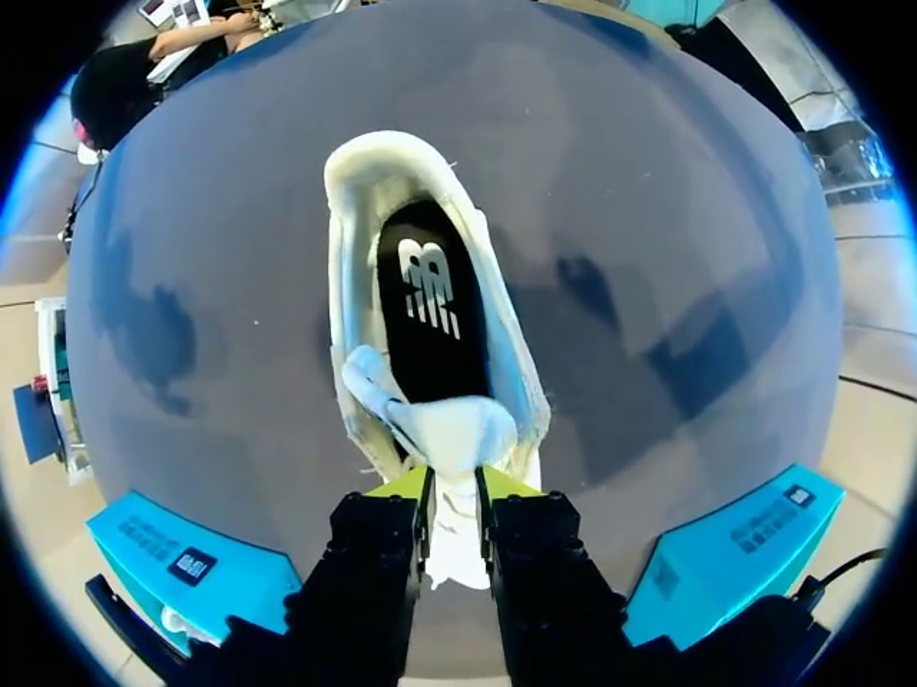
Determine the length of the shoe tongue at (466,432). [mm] Approx. 42 mm
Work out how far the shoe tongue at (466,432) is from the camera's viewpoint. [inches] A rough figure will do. Approx. 4 in
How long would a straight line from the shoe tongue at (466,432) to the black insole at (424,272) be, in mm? Approx. 95 mm
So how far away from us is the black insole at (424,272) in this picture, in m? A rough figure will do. Approx. 0.16 m
